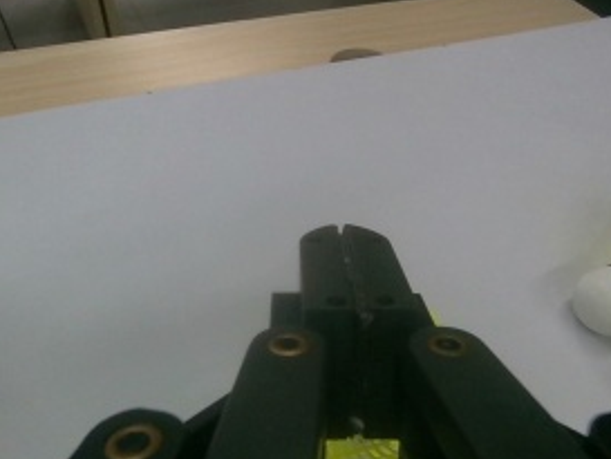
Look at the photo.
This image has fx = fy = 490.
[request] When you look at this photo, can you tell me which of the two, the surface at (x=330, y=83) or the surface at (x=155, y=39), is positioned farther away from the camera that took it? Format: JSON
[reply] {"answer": "surface at (x=155, y=39)"}
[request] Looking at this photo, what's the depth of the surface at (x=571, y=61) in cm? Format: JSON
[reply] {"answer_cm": 34.2}
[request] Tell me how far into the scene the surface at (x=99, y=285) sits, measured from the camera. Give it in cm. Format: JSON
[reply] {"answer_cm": 19.0}
